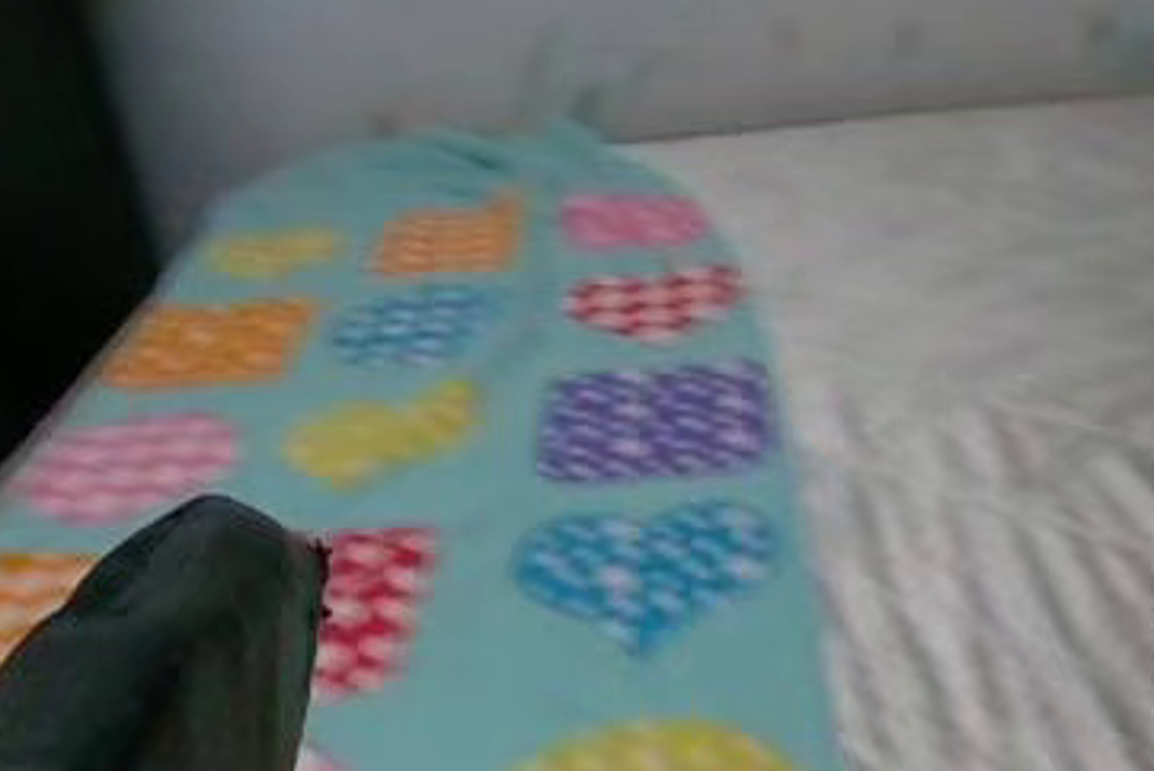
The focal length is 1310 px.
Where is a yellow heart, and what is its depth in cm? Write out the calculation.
Pixel: (366, 439)
Edge pixels: (294, 467), (478, 394)
Apparent span = sqrt((478 - 294)**2 + (467 - 394)**2) = 198 px
Real span ~ 12.1 cm
Depth = focal length * real span / apparent span = 1310 * 12.1 / 198 = 80.1 cm
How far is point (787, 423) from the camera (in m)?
0.732
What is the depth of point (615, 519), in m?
0.660
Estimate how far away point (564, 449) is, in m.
0.730
